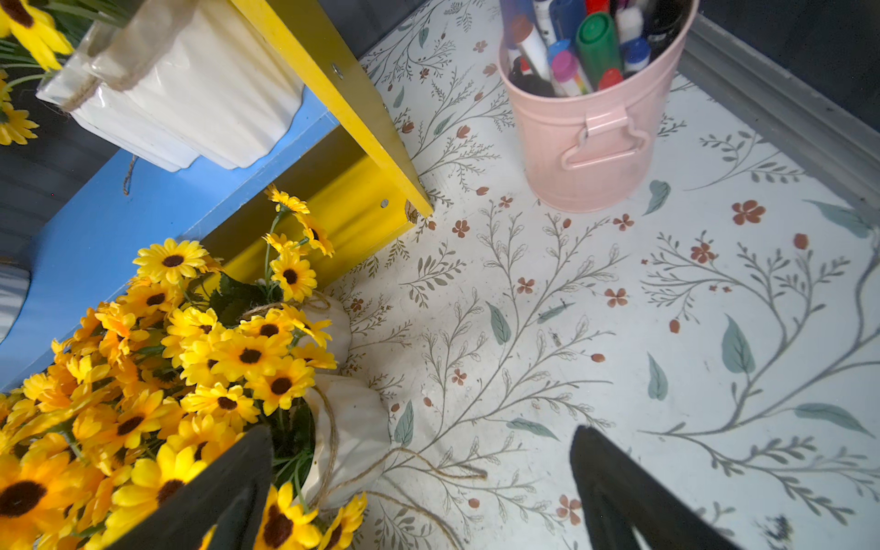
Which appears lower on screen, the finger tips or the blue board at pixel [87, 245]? The finger tips are lower in the picture.
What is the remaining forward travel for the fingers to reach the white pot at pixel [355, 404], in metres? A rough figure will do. Roughly 0.11m ahead of the tips.
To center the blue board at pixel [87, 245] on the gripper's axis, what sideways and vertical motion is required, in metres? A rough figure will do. Move 0.34m left and 0.03m down.
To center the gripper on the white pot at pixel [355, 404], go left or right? My answer: left.
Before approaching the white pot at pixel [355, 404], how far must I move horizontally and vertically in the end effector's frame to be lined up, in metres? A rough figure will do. The gripper should go 0.06m left and 0.10m down.
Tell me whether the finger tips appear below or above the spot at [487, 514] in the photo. The finger tips appear above the spot at [487, 514] in the photo.
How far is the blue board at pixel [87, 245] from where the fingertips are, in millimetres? Estimated at 402mm.
